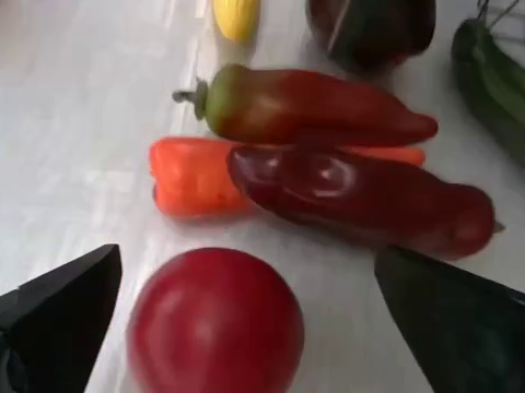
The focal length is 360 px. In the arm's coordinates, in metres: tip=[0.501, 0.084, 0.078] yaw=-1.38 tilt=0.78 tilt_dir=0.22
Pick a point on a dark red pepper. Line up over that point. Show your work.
Dark red pepper: at (373, 198)
Spot straight below the gripper: (244, 279)
Offset right in the picture ≈ 0.055 m
Offset up in the picture ≈ 0.034 m
Picture right, in the arm's axes = (cos(yaw), sin(yaw)) = (cos(-1.38), sin(-1.38)) = (0.190, -0.982)
Picture up, in the arm's axes = (-sin(yaw), cos(yaw)) = (0.982, 0.190)
Move = offset right · picture right + offset up · picture up = 0.055 · (0.190, -0.982) + 0.034 · (0.982, 0.190) = (0.044, -0.048) m
Goal = tip + move = (0.501, 0.084) + (0.044, -0.048) = (0.545, 0.036) m
Distance to move = √(0.044² + (-0.048)²) = 0.065 m
Already lined up (within 0.02 m)? 0.065 ≥ 0.02, so no
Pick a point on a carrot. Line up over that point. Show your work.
Carrot: at (196, 192)
Spot straight below the gripper: (244, 279)
Offset right in the picture ≈ -0.020 m
Offset up in the picture ≈ 0.045 m
Picture right, in the arm's axes = (cos(yaw), sin(yaw)) = (cos(-1.38), sin(-1.38)) = (0.190, -0.982)
Picture up, in the arm's axes = (-sin(yaw), cos(yaw)) = (0.982, 0.190)
Move = offset right · picture right + offset up · picture up = -0.020 · (0.190, -0.982) + 0.045 · (0.982, 0.190) = (0.040, 0.028) m
Goal = tip + move = (0.501, 0.084) + (0.040, 0.028) = (0.541, 0.112) m
Distance to move = √(0.040² + 0.028²) = 0.049 m
Already lined up (within 0.02 m)? 0.049 ≥ 0.02, so no
